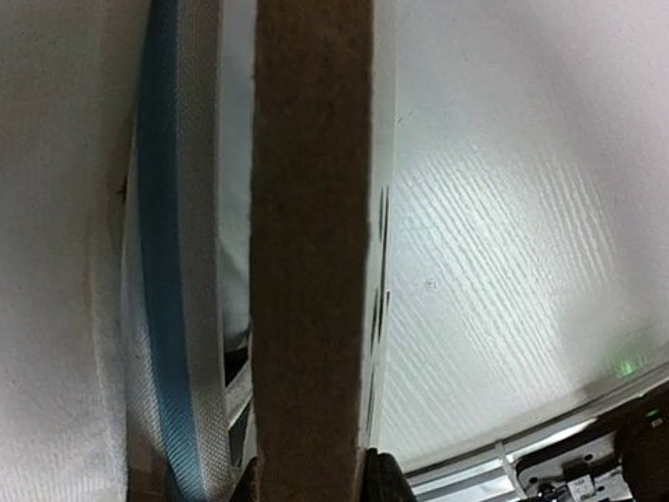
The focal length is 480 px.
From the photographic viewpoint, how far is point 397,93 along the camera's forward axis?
0.745 feet

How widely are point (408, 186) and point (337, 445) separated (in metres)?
0.200

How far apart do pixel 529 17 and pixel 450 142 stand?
0.250ft

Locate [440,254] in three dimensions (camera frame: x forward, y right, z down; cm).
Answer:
(25.5, 5.7, 0.2)

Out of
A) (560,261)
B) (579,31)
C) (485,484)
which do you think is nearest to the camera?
(579,31)

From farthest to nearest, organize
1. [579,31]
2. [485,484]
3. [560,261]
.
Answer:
[485,484], [560,261], [579,31]

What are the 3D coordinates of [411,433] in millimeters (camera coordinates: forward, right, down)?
(306, 53, 124)

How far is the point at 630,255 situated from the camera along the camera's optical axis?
235mm

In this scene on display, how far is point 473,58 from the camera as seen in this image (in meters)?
0.214

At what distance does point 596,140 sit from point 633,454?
194mm

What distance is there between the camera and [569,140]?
0.720 ft

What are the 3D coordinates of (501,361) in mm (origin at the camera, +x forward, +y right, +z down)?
(273, 102, 67)

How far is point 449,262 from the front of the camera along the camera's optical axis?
0.838 ft

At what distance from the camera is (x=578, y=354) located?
0.864 feet

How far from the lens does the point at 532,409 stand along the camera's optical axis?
0.284 m

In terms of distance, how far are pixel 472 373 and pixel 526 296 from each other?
6.1 cm

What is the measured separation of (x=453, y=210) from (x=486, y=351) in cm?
9.1

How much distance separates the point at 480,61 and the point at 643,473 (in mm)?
253

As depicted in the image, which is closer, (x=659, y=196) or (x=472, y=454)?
(x=659, y=196)

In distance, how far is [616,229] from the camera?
9.10 inches

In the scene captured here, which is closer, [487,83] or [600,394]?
[487,83]

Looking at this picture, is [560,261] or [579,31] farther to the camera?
[560,261]

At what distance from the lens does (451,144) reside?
23.2 cm
